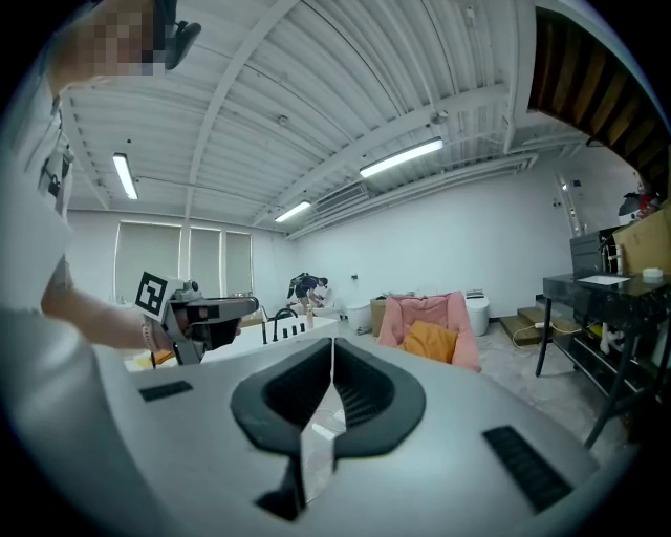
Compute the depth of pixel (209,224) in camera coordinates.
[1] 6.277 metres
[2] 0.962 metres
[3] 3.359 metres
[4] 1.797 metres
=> 3
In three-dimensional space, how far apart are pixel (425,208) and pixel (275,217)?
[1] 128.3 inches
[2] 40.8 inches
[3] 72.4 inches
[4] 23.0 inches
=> 1
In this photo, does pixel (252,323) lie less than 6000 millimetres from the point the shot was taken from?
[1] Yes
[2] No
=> 1
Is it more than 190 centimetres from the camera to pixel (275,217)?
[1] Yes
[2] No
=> 1
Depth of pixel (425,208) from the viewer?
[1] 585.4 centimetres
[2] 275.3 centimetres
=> 2
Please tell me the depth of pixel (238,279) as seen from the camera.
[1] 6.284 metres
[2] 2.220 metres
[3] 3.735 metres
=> 3
